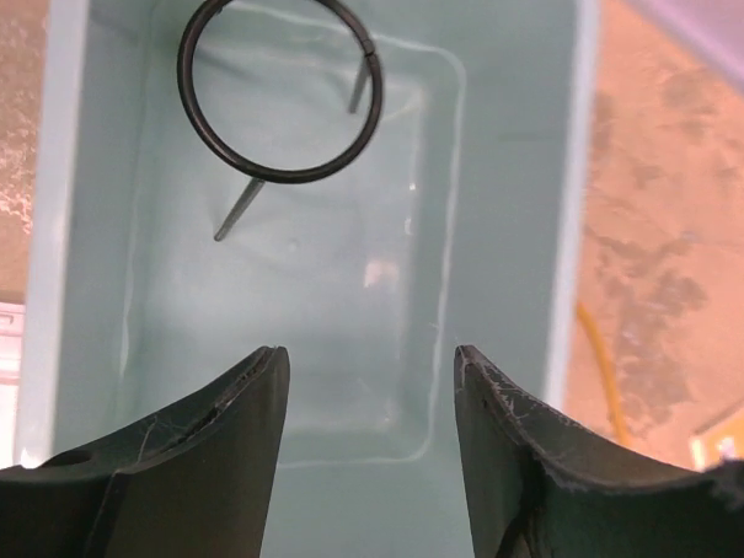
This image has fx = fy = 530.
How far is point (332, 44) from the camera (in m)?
0.320
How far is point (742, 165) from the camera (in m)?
0.474
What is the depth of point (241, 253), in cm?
32.7
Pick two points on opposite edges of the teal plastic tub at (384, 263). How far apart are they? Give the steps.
Physical size ≈ 21.2 cm
Opposite edges: (33, 231), (575, 274)
Size in pixels = √((575 − 33)² + (274 − 231)²) = 544 px
